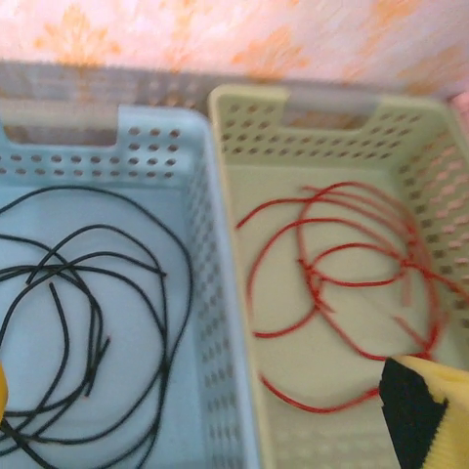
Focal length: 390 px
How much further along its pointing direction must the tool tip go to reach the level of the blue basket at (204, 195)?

Approximately 18.0cm.

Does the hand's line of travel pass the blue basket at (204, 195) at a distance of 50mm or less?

Yes.

